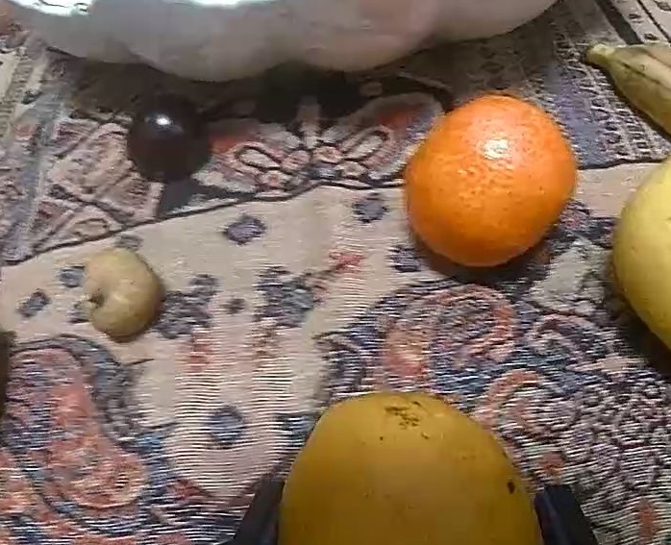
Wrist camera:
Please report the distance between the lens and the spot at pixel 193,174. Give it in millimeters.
The spot at pixel 193,174 sits about 190 millimeters away.

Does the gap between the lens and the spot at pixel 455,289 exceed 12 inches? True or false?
False.

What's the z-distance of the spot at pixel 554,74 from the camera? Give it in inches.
It's 8.0 inches away.

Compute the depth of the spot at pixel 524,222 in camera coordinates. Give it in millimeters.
Its depth is about 131 millimeters.

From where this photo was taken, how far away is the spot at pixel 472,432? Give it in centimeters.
About 9.9 centimeters.

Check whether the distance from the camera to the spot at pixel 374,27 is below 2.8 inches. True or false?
False.

